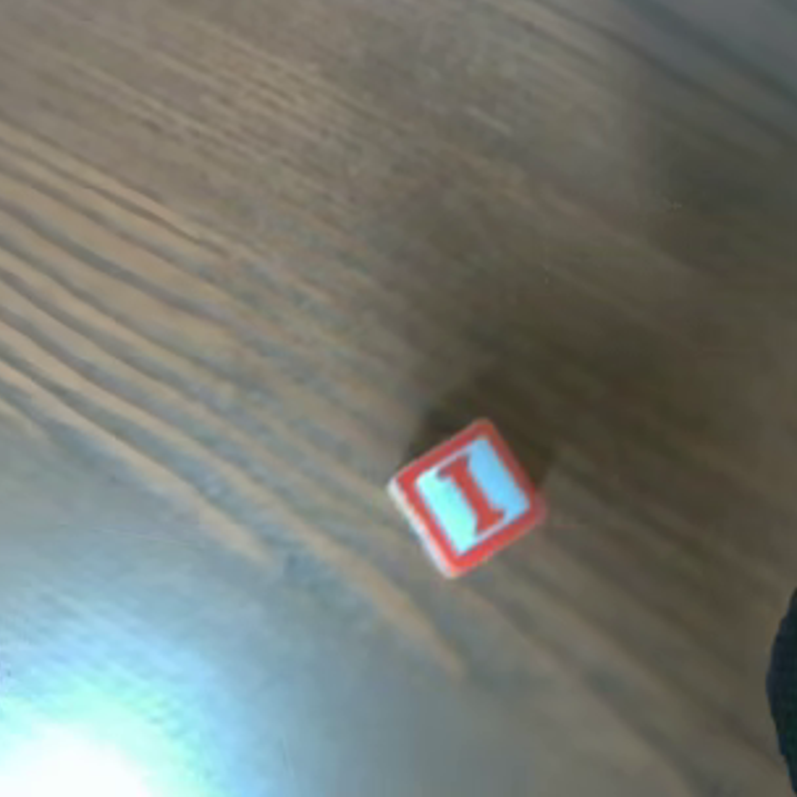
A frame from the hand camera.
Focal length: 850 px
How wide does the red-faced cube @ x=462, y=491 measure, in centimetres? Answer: Just about 3.1 cm.
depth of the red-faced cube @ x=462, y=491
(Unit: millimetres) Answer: That's 219 mm.
